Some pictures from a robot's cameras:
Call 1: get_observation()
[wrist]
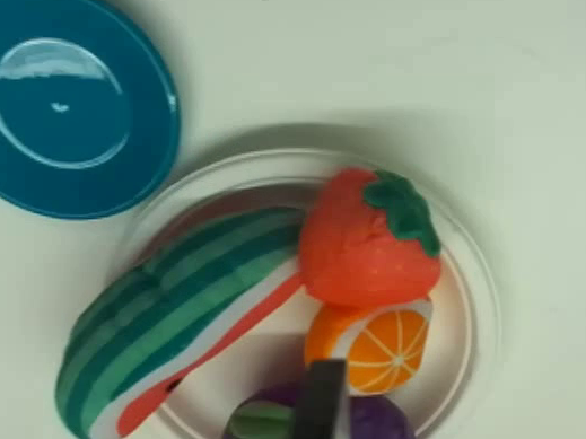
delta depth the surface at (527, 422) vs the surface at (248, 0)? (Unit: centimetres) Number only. 6.9
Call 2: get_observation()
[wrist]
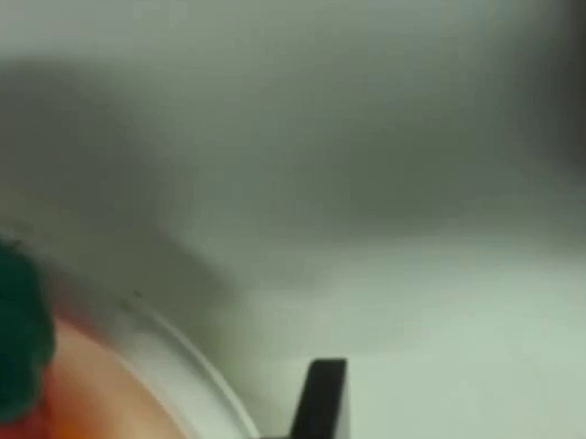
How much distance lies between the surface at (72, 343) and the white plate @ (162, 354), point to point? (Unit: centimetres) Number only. 1.7
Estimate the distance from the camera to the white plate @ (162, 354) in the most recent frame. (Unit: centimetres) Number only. 17.0
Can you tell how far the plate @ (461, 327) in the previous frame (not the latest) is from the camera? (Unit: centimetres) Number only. 37.5
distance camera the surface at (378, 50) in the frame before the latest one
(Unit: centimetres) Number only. 34.2
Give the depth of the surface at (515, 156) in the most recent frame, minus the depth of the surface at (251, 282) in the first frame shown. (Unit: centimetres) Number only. -15.8
